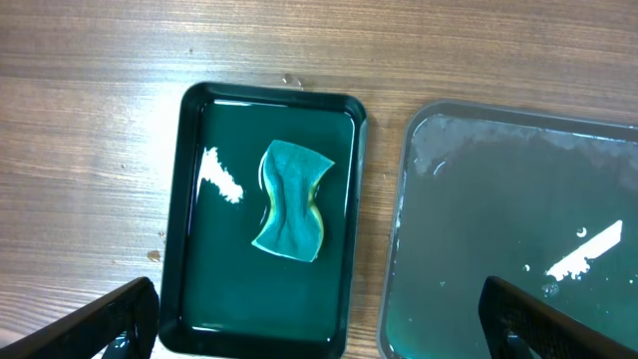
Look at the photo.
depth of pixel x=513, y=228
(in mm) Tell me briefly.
Pixel x=513, y=228 sits 354mm from the camera.
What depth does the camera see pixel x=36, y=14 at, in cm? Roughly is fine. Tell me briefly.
In this image, the depth of pixel x=36, y=14 is roughly 37cm.
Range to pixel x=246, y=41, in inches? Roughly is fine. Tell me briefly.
Along the camera's viewing axis, pixel x=246, y=41 is 14in out.
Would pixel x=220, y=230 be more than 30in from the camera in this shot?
no
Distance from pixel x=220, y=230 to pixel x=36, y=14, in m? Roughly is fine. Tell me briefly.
The distance from pixel x=36, y=14 to pixel x=220, y=230 is 0.33m.
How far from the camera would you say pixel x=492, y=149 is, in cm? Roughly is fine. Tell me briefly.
Pixel x=492, y=149 sits 36cm from the camera.
